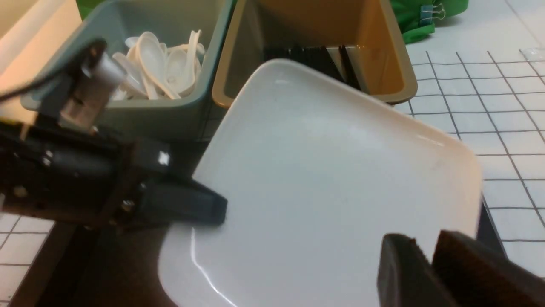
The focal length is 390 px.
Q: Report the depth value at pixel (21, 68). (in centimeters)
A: 48.3 centimeters
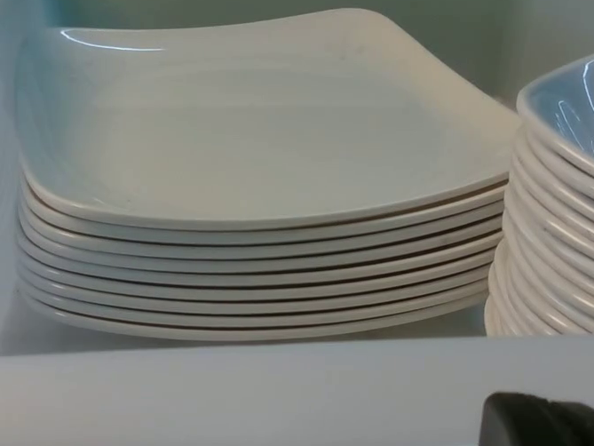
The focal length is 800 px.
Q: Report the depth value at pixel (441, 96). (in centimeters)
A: 42.7 centimeters
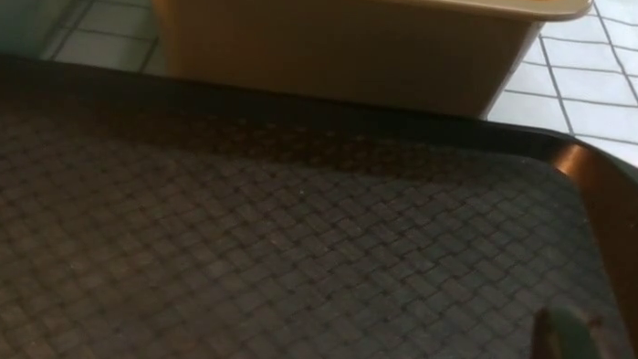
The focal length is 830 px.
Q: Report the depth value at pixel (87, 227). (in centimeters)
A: 34.3 centimeters
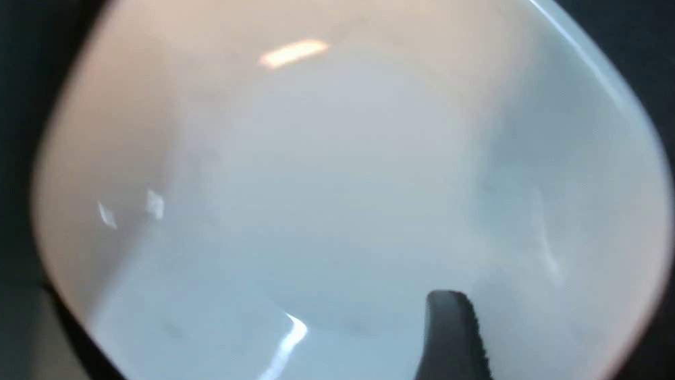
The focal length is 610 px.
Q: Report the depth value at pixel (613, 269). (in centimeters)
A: 11.3 centimeters
